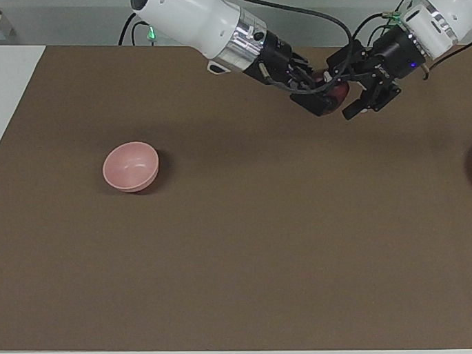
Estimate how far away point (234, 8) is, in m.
0.585
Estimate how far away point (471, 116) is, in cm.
108.7
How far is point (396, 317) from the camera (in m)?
0.810
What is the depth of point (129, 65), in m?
1.186
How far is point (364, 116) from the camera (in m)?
1.094
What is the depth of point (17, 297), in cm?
82.3
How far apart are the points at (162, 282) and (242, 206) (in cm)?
22.2
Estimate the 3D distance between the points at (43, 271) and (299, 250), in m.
0.518
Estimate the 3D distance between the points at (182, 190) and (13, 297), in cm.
37.5
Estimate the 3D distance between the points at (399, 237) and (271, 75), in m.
0.492
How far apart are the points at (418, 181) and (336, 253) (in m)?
0.264
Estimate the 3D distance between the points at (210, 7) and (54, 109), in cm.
74.8
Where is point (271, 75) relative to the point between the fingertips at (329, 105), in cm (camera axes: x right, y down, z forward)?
-9.4, -4.1, -7.3
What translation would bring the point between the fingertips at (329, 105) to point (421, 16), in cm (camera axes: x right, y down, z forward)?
11.1, -11.3, -13.4
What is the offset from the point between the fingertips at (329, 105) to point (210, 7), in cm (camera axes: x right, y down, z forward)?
-17.1, -12.2, -14.7
